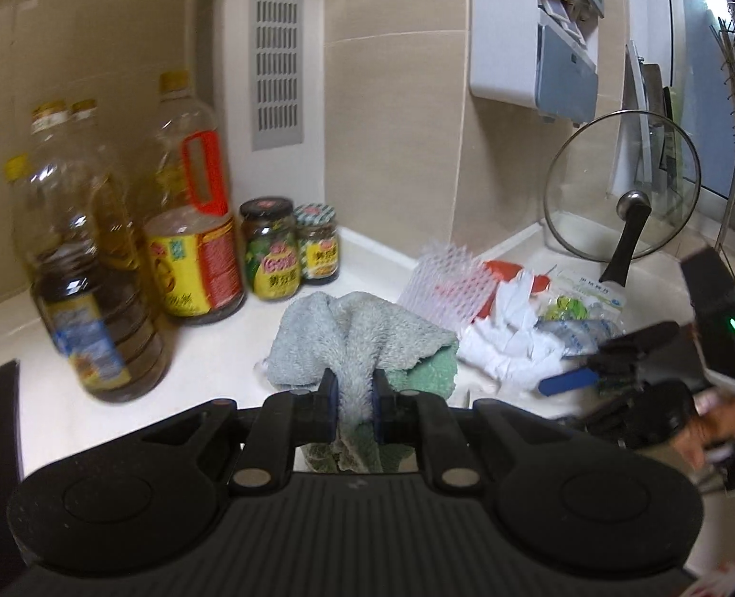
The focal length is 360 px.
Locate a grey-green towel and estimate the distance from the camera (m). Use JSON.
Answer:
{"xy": [346, 331], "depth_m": 0.155}

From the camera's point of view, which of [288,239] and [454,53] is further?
[288,239]

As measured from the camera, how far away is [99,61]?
28.9cm

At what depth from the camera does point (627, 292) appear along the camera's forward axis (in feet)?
1.652

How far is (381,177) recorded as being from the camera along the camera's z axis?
42.1 cm

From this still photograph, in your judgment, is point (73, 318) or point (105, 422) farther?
point (105, 422)

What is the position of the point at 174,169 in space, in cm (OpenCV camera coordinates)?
(-19.5, -13.1, 30.4)

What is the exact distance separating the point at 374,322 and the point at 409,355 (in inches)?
0.82

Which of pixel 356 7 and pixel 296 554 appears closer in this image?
pixel 296 554

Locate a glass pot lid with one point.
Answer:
(624, 188)

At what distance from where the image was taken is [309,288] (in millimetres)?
478

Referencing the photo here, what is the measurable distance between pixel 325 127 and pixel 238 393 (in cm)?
36.7

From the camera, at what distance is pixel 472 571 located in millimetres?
39

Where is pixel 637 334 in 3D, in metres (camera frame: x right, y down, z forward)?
(0.233, 0.032, 0.239)

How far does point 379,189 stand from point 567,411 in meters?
0.339

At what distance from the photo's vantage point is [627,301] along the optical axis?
0.478 meters

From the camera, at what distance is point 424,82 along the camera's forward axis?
1.051 ft

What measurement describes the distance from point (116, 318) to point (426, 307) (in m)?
0.303

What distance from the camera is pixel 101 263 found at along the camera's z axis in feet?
0.767
